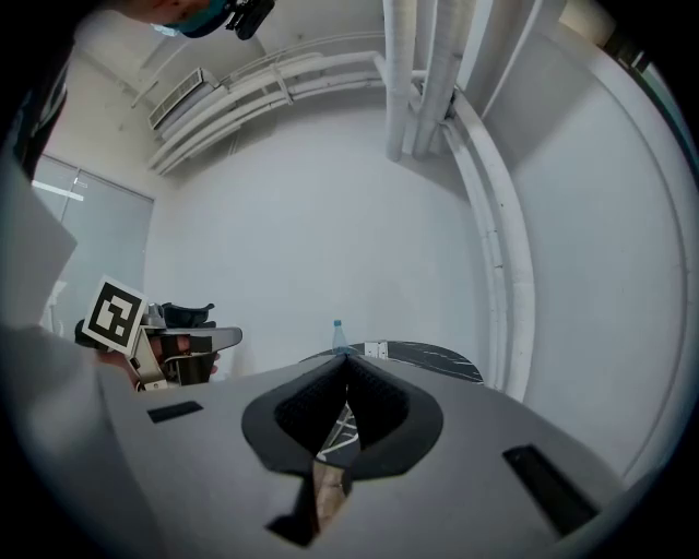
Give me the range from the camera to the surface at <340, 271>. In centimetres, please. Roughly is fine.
~104 centimetres
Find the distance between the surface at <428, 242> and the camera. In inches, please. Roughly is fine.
~38 inches
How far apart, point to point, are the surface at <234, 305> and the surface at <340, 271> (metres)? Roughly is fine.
~0.90 metres
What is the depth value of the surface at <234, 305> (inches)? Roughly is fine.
~45 inches
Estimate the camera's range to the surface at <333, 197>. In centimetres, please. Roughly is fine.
~108 centimetres
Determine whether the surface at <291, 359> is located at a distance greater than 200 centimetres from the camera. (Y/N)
N
